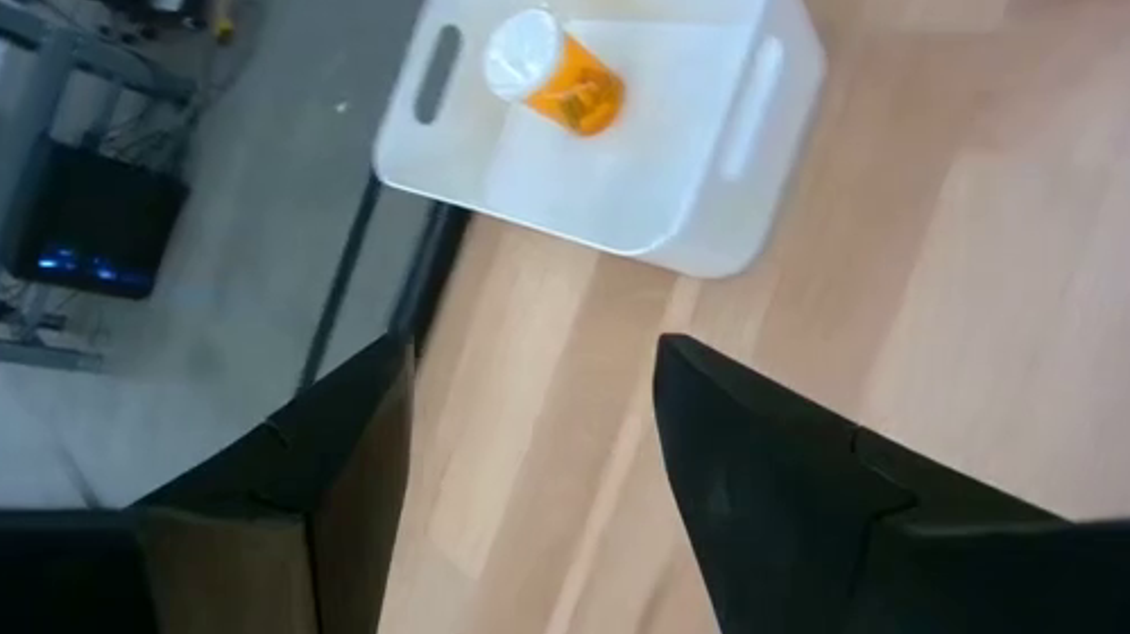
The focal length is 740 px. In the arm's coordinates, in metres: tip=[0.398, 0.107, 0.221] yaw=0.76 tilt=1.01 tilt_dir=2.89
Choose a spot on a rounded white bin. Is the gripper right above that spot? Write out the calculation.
Rounded white bin: pixel (657, 191)
Going straight down, the gripper lands at: (902, 507)
Gap right in the image ≈ -0.073 m
Gap up in the image ≈ 0.154 m
Image right, in the arm's axes = (cos(yaw), sin(yaw)) = (cos(0.76), sin(0.76)) = (0.725, 0.689)
Image up, in the arm's axes = (-sin(yaw), cos(yaw)) = (-0.689, 0.725)
Move = gap right * image right + gap up * image up = -0.073 * (0.725, 0.689) + 0.154 * (-0.689, 0.725) = (-0.159, 0.061) m
New position = tip + move = (0.398, 0.107) + (-0.159, 0.061) = (0.239, 0.168) m
Length of the move = sqrt((-0.159)^2 + 0.061^2) = 0.170 m
Lined up (within 0.02 m)? 0.170 >= 0.02, so no
